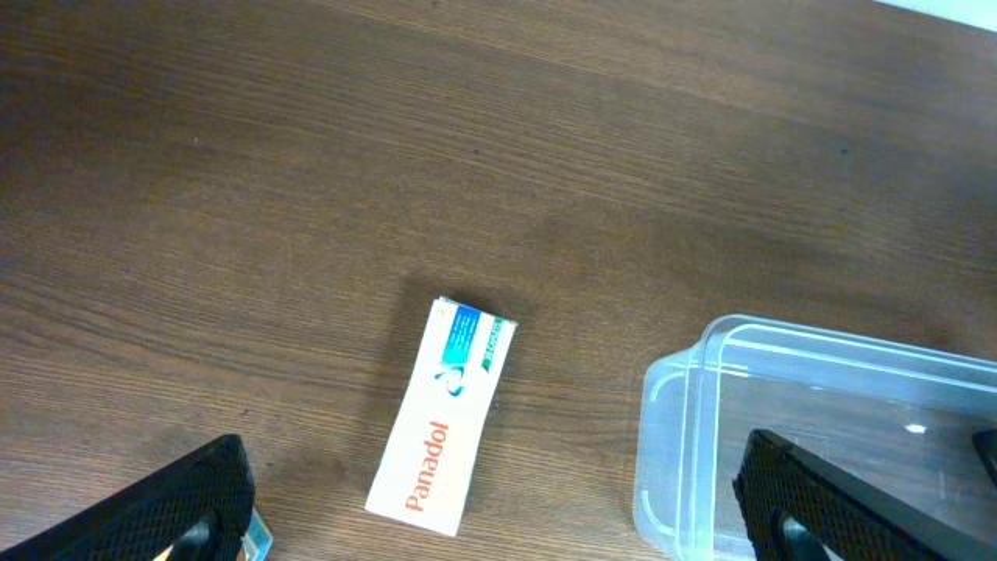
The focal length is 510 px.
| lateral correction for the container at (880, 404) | right |
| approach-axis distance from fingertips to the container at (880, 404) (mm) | 208 |
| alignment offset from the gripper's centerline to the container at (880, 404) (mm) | right by 267 / down by 160 |
